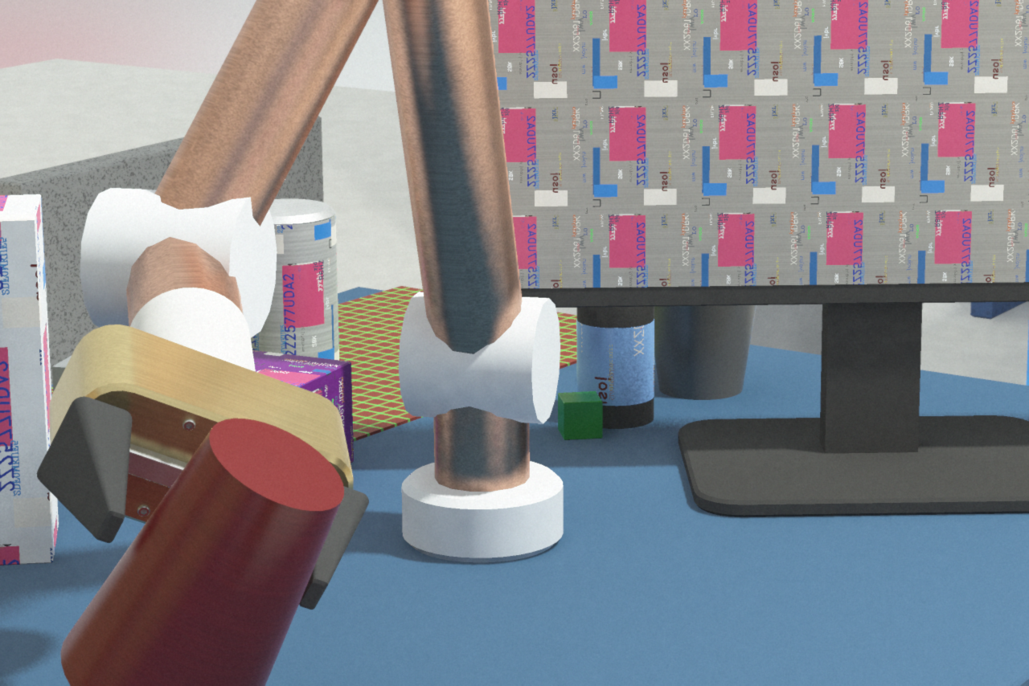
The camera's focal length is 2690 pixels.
| camera-to-cup located at (212, 567) distance (meters) | 1.00 |
| depth to the point at (475, 119) (meters) | 1.33 |
| true distance the cup located at (212, 567) to the block located at (580, 415) (meters) | 0.67 |
| camera-to-block located at (580, 415) distance (meters) | 1.65 |
| camera range to the bottle located at (617, 362) (meters) | 1.66 |
| which nearer the point at (944, 375) or the point at (223, 379) | point at (223, 379) |
| depth to the point at (277, 247) (meters) | 1.71 |
| range to the point at (335, 438) (meters) | 1.12 |
